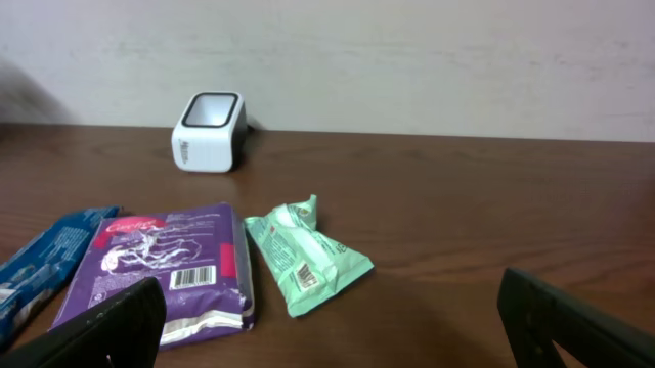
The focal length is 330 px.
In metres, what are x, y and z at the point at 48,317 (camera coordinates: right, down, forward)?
(-0.234, 0.114, 0.279)

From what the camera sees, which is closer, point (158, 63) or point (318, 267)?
point (318, 267)

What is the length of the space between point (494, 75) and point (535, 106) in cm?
9.4

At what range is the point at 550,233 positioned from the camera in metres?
0.366

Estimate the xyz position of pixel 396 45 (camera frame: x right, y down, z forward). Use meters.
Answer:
(0.114, -0.218, 0.525)

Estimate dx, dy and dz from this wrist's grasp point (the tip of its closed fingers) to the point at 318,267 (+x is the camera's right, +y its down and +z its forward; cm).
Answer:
(-0.5, 3.8, 18.9)

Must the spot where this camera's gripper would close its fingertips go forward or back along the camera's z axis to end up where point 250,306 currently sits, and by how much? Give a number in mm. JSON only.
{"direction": "forward", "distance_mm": 156}

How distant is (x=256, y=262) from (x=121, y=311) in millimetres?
262

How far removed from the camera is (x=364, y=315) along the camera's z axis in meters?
0.279

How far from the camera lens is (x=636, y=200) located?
419 mm

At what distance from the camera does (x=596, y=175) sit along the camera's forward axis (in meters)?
0.475

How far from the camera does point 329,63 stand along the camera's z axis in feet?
1.803

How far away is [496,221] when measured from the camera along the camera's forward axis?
0.386 m

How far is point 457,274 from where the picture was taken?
0.317 m

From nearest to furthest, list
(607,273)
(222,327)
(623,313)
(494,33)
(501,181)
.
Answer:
(222,327), (623,313), (607,273), (501,181), (494,33)

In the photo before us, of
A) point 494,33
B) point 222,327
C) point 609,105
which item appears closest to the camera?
point 222,327

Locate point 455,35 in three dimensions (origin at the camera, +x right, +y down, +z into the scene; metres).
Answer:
(0.202, -0.227, 0.508)

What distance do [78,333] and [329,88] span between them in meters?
0.545

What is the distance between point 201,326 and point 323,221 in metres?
0.182

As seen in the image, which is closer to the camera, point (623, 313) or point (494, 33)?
point (623, 313)

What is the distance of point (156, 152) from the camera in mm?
546

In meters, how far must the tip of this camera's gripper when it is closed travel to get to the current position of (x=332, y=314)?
0.200

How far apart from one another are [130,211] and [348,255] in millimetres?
286

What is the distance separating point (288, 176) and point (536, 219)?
0.319m

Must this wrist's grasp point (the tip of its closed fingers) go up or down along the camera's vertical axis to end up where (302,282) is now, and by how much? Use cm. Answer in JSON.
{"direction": "down", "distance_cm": 5.0}

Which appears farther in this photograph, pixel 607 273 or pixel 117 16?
pixel 117 16

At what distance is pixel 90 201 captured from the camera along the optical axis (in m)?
0.425
